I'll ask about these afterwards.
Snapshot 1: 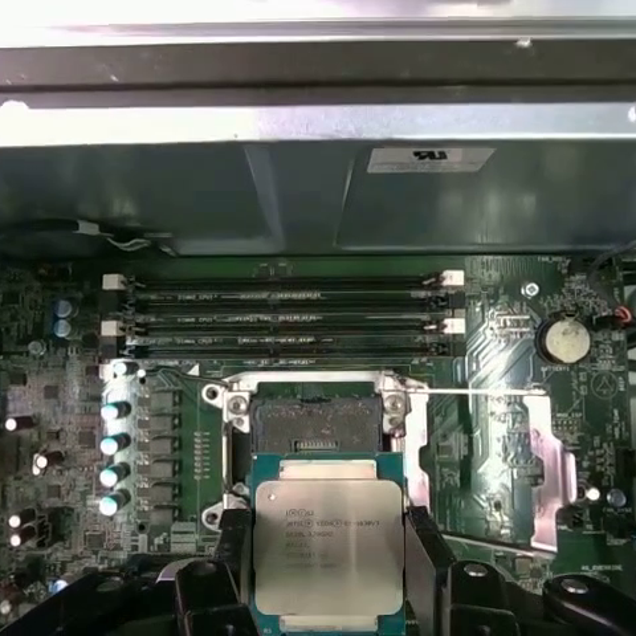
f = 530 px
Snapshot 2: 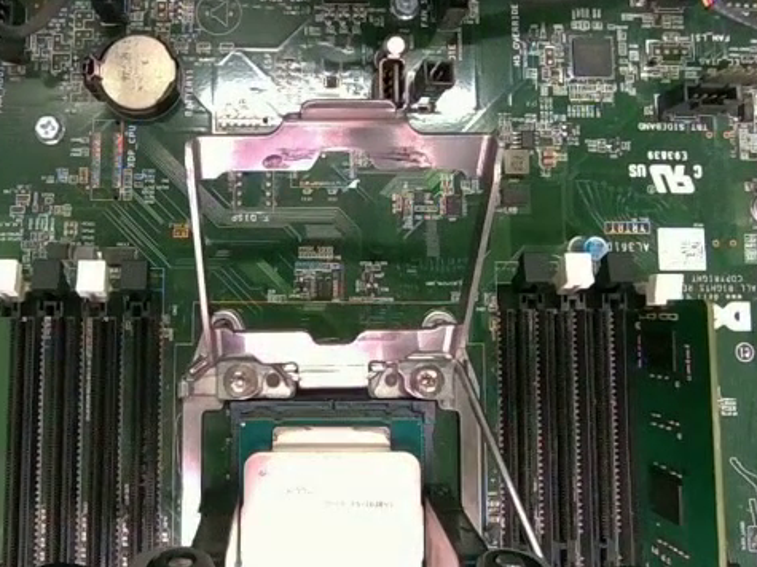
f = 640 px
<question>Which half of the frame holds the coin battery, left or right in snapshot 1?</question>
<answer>right</answer>
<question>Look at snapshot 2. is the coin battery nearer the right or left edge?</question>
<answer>left</answer>
